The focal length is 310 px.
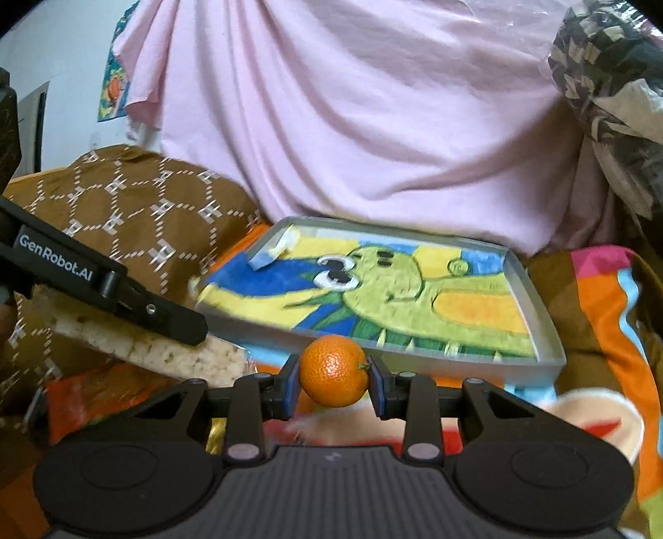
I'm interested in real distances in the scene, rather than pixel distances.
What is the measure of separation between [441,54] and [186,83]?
453mm

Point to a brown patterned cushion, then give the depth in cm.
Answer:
(136, 203), 35.2 cm

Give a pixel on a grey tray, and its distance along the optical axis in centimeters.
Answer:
(528,296), 32.3 centimeters

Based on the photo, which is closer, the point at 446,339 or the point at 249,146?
the point at 446,339

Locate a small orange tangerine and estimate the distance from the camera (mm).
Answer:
(333, 369), 125 mm

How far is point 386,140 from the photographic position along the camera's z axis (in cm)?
42.2

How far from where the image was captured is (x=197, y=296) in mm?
278

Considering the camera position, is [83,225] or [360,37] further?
[360,37]

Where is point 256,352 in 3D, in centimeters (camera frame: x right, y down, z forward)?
(-7.4, 6.1, 28.4)

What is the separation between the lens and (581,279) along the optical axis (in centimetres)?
26.1

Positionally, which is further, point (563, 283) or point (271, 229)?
point (271, 229)

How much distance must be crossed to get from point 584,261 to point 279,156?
0.465 m

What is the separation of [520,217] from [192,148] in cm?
57.0

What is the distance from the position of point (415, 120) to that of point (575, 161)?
302 mm

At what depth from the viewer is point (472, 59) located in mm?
354

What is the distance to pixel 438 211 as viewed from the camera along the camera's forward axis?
0.429 meters

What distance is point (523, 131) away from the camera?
36.3cm

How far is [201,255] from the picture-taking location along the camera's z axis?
14.49 inches

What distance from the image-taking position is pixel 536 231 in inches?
15.61

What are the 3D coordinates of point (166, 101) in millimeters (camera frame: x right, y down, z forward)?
(-322, -359, 446)

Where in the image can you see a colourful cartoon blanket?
(600, 332)
